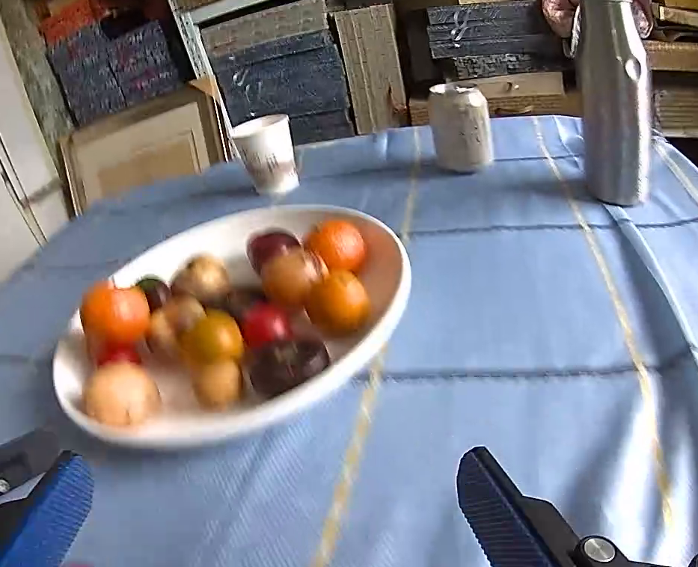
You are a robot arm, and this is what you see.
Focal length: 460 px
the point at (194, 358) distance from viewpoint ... 26cm
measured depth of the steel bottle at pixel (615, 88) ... 32cm
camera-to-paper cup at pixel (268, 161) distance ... 52cm
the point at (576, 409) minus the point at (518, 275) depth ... -10cm
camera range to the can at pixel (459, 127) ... 45cm
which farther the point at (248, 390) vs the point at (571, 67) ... The point at (571, 67)
